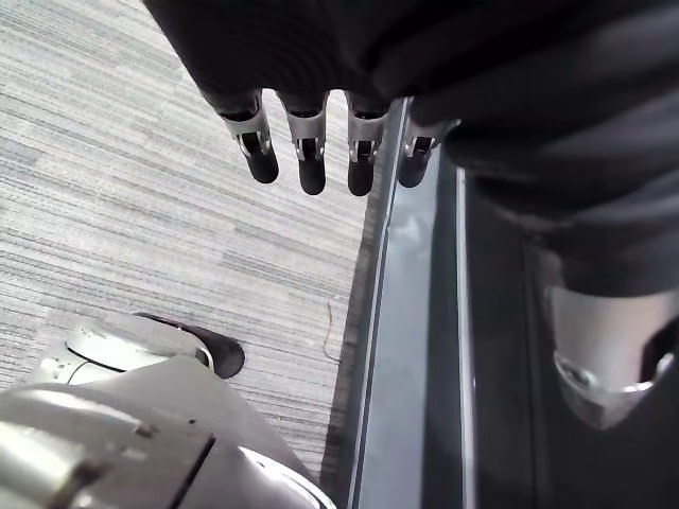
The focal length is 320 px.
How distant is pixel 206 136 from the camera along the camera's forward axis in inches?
24.26

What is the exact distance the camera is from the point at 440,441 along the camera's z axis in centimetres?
46.1

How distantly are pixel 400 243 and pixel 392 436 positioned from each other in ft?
0.982

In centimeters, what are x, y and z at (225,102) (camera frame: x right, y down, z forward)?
(-3.7, -4.9, 9.7)

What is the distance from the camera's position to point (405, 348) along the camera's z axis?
494mm

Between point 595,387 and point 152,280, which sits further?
point 152,280

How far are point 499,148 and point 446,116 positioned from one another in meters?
0.013

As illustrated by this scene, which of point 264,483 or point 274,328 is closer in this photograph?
point 264,483

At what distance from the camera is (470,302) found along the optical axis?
0.563 meters

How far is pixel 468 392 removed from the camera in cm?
50.3

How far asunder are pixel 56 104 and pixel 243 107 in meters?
0.652

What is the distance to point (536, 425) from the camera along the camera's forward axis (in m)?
0.535

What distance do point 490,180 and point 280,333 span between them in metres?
0.526

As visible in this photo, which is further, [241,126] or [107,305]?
[107,305]

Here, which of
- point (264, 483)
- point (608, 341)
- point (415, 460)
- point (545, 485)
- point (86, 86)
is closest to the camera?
point (608, 341)

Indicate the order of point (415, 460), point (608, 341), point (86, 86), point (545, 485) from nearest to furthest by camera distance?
point (608, 341) → point (415, 460) → point (545, 485) → point (86, 86)

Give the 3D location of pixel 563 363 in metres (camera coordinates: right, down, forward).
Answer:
(0.059, 0.027, 0.089)

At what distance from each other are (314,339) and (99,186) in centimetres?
43.0

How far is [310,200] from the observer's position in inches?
26.12

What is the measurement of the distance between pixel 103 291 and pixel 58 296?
0.052m

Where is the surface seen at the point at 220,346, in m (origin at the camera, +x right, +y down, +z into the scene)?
(-0.197, 0.126, 0.493)

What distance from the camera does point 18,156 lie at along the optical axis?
484 mm

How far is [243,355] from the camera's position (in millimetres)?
519
